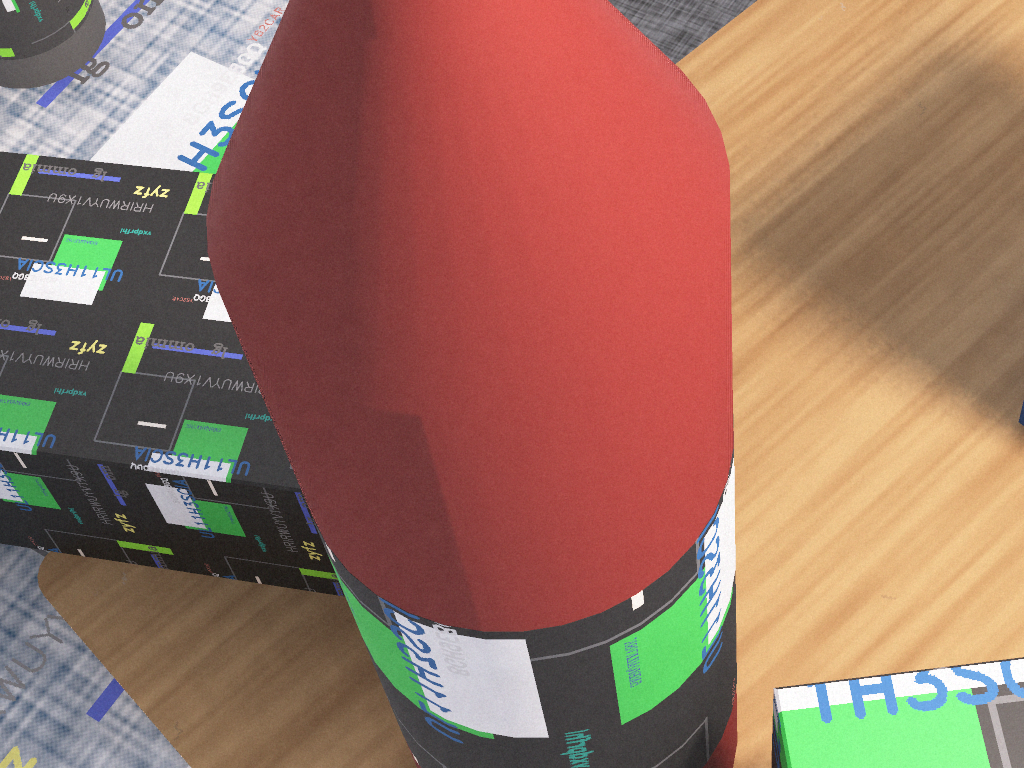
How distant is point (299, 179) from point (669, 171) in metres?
0.06

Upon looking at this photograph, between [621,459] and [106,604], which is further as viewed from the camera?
[106,604]

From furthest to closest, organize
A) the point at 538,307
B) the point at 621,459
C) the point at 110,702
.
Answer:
the point at 110,702, the point at 621,459, the point at 538,307

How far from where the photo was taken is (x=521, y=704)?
371 millimetres

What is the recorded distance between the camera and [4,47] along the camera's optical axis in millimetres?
636

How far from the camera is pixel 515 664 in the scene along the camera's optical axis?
354mm

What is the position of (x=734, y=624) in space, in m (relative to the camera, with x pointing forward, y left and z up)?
(0.421, -0.052, -0.056)

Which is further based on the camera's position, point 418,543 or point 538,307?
point 418,543

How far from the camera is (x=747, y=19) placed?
0.63 meters

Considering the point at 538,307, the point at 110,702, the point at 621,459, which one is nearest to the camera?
the point at 538,307

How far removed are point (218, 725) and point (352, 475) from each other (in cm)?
22.5

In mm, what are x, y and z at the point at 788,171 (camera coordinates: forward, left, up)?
(592, -91, 70)

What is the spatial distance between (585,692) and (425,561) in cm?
6.4

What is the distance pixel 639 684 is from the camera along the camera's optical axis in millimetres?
376

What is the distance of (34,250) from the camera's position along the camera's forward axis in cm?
52.7

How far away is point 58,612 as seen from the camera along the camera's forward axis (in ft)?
1.75

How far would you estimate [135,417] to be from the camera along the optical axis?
491 mm

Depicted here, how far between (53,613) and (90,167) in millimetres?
133

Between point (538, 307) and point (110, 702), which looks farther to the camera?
point (110, 702)

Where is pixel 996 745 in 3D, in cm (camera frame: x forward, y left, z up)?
(38.5, -10.3, -7.7)

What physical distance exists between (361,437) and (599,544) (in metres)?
0.05

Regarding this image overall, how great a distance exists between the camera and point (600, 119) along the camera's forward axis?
26.6 centimetres

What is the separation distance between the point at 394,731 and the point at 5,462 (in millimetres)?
130
